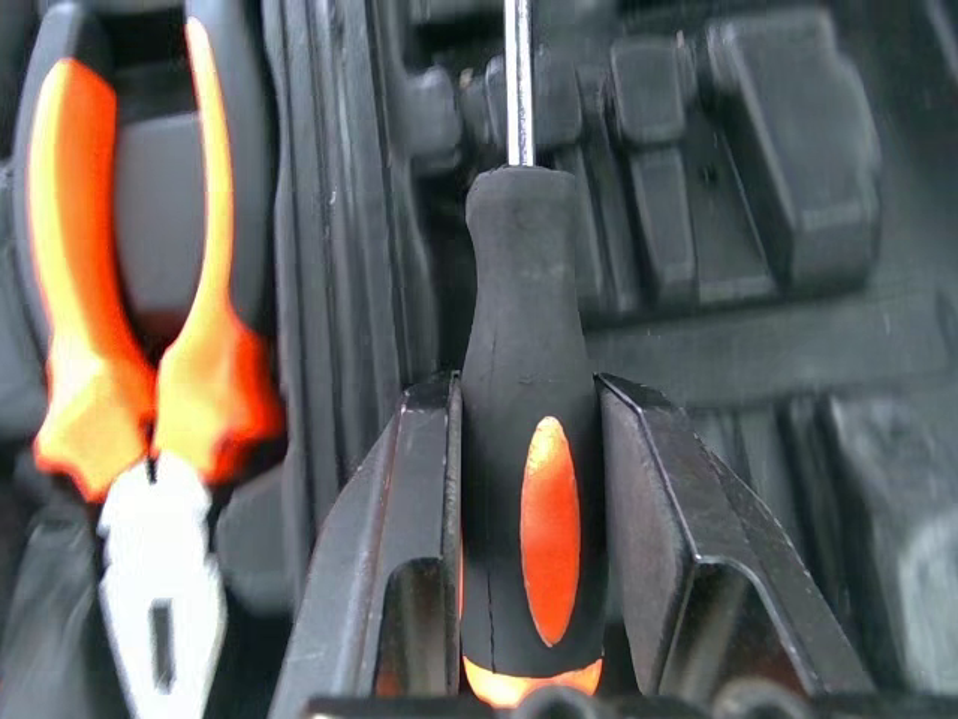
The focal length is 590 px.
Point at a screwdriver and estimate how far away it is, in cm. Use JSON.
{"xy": [533, 498], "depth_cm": 7.9}
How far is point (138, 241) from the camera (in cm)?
11.8
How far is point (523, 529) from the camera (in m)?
0.079
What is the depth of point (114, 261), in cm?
11.8
